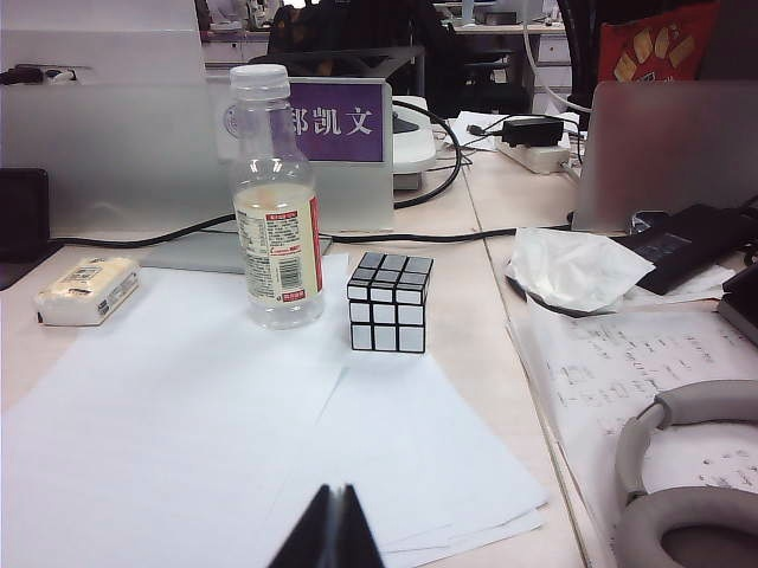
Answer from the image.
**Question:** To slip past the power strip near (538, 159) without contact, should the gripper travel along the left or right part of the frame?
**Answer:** left

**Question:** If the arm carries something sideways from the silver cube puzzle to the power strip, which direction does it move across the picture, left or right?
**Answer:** right

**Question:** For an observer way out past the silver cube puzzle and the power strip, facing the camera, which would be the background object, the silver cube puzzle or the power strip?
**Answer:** the silver cube puzzle

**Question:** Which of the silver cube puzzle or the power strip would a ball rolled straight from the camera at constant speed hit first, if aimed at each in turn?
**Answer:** the silver cube puzzle

